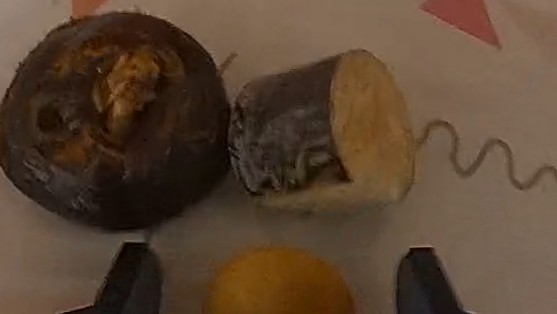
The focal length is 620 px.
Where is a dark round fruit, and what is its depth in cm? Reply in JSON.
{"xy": [114, 115], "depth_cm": 11.5}
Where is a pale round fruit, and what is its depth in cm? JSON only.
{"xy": [277, 308], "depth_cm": 10.8}
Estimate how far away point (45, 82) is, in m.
0.118
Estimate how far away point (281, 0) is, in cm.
16.7
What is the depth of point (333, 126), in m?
0.113
